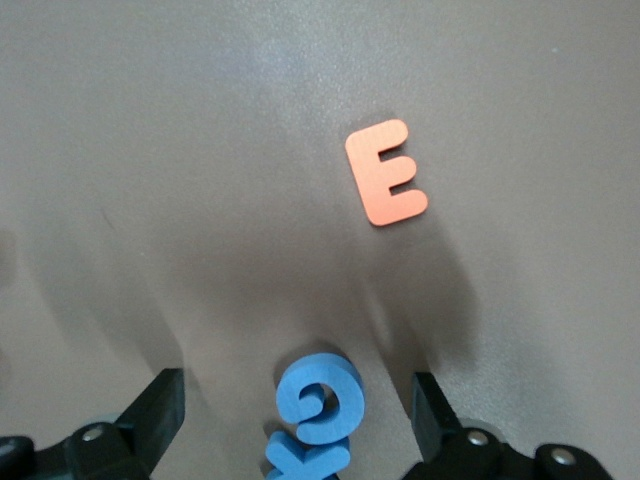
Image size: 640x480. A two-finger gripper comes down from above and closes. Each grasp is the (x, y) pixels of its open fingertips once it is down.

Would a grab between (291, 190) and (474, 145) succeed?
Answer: Yes

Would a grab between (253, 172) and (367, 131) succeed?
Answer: No

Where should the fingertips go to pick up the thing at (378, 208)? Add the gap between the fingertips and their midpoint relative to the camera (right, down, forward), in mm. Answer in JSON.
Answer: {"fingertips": [[325, 194], [446, 153]], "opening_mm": 43, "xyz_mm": [21, -24, 131]}

